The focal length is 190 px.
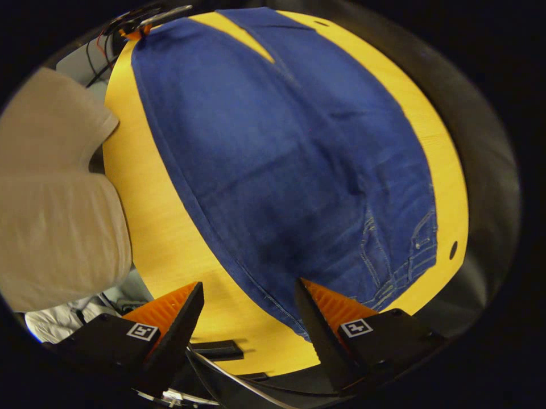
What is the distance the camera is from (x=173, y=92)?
0.154 m

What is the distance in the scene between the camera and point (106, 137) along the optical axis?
14.2 cm

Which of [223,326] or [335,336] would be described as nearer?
[335,336]

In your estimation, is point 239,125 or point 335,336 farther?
point 239,125

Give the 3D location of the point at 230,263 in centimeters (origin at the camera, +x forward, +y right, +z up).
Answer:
(16.6, -4.1, -6.6)

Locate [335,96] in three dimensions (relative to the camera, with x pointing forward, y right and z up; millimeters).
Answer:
(180, 82, 150)

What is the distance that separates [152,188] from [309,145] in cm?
16.9

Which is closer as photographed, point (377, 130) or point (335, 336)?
point (335, 336)

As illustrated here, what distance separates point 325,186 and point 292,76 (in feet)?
0.521

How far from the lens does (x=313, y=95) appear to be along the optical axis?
175 mm

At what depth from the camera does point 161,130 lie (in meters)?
0.155

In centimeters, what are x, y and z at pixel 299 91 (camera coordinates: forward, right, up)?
(17.4, 3.6, 14.9)

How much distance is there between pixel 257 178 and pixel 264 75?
0.149 metres

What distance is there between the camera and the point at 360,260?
0.185 metres

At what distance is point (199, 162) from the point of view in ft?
0.536

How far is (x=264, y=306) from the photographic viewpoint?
0.559ft

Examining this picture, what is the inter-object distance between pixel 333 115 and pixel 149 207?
0.233 m

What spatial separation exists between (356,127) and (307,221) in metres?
0.140

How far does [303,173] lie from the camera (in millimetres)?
177

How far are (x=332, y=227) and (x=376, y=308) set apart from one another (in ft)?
0.568

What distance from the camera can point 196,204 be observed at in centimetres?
16.2
